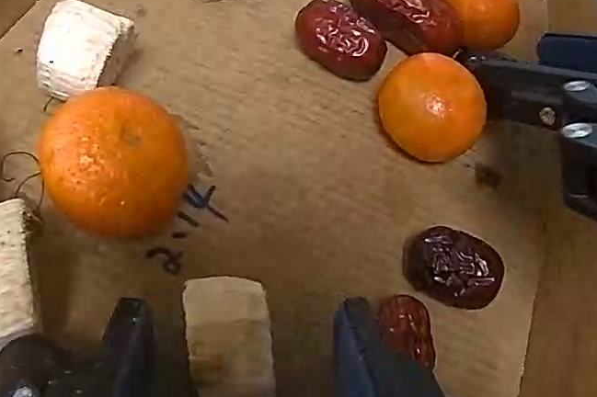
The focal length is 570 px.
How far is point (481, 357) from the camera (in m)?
0.14
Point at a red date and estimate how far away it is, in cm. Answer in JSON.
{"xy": [407, 328], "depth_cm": 12.6}
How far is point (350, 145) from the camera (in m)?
0.17
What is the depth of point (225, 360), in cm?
10.6
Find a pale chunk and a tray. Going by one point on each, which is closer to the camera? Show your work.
Pale chunk: pixel (229, 351), depth ≈ 10.6 cm
Tray: pixel (568, 345), depth ≈ 12.7 cm
Compare the depths: 10.6 < 12.7
Closer to the camera: pale chunk
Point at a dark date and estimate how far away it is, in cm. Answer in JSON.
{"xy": [12, 383], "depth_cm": 10.0}
